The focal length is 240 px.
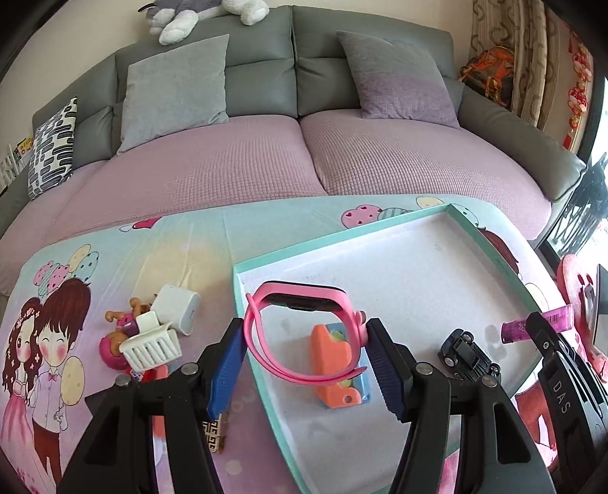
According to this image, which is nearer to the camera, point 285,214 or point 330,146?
point 285,214

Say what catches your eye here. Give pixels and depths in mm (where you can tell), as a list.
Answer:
- cloth (182, 244): 280 mm
- black toy car (466, 354): 146 mm
- white basket (151, 344): 152 mm
- teal-rimmed tray (240, 303)
- orange toy (332, 368)
- watch (305, 329)

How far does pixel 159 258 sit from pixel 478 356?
0.362m

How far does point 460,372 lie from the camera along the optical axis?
0.142m

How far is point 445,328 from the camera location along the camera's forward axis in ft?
0.630

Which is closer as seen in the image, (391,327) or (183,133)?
(391,327)

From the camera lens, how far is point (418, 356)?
0.177m

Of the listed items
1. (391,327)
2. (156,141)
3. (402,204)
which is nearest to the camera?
(391,327)

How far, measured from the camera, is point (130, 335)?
17.1cm

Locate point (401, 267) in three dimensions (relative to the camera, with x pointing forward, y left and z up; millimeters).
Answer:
(244, -107, -21)

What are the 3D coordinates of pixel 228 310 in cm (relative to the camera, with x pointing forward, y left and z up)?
(21.9, 7.4, -6.2)

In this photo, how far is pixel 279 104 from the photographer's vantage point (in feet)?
2.412

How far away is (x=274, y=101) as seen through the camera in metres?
0.722

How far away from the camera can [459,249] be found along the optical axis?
0.260m

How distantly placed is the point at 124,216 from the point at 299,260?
1.206 feet

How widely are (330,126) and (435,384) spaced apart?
0.673m

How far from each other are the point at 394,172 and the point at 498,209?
228mm

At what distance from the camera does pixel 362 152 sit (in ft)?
1.501
